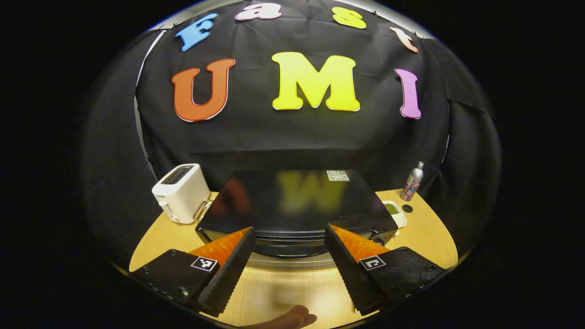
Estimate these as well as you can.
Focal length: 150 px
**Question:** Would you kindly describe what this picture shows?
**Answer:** This fisheye view shows a gripper with two orange-and-black fingers facing a wooden table that holds a white appliance, a large glossy black object and a bottle, with colourful letters reading "Fast UMI" on a black cloth behind.

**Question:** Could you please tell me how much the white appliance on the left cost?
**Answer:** I'm sorry, but I can't tell its price from the photo.

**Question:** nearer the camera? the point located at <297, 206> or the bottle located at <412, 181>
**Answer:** the point located at <297, 206>

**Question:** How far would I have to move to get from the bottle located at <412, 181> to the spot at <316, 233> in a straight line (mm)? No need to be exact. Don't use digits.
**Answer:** four hundred fifty-six millimetres

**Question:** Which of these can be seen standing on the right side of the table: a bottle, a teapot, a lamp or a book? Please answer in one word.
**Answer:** Bottle

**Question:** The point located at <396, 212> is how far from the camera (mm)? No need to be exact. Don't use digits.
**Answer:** three hundred fifty-six millimetres

